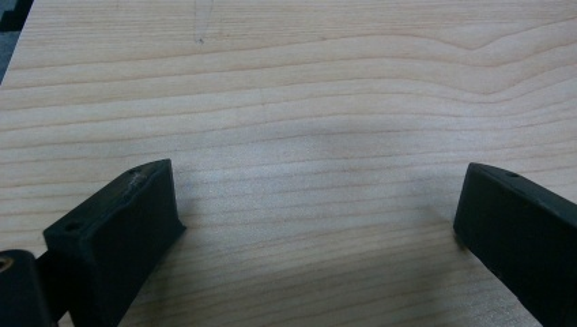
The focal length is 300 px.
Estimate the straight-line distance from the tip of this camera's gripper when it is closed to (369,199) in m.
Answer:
0.023

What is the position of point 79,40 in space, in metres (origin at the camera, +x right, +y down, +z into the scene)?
(-0.094, -0.056, 0.132)

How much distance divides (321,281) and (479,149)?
0.076 m

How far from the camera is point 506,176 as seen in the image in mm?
72

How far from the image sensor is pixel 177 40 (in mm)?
132

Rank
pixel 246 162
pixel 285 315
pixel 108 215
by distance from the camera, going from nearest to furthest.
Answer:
pixel 108 215 < pixel 285 315 < pixel 246 162

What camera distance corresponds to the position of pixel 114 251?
6.1cm

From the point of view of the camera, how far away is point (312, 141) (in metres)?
0.110

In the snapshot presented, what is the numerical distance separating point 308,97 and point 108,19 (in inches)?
4.05

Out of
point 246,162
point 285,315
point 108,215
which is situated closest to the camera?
point 108,215

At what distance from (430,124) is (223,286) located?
9.4 cm

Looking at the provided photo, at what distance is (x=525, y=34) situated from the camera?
0.441 ft

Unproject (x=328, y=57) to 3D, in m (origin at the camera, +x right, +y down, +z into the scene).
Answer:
(0.017, -0.046, 0.128)

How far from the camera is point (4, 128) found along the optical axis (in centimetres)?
11.2

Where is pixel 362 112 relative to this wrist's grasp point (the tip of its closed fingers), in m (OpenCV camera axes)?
(0.019, -0.028, 0.002)

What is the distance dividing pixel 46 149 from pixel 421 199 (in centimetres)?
13.6

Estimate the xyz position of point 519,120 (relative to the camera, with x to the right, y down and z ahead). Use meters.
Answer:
(0.090, -0.017, 0.115)

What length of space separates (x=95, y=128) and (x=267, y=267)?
0.084 meters

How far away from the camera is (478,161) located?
10.7cm

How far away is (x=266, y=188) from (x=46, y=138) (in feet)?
0.281

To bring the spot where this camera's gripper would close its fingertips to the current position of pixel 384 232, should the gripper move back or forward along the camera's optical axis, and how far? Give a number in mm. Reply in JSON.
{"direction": "back", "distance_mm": 17}

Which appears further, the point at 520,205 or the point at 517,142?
the point at 517,142

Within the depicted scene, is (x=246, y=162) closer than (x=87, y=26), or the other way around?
(x=246, y=162)

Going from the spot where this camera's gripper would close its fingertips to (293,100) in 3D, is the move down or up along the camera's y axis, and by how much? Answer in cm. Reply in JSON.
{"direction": "up", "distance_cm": 3.3}

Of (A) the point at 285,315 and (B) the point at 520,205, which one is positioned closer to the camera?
(B) the point at 520,205

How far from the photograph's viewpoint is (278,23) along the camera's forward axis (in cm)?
13.6

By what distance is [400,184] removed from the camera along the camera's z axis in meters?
0.103
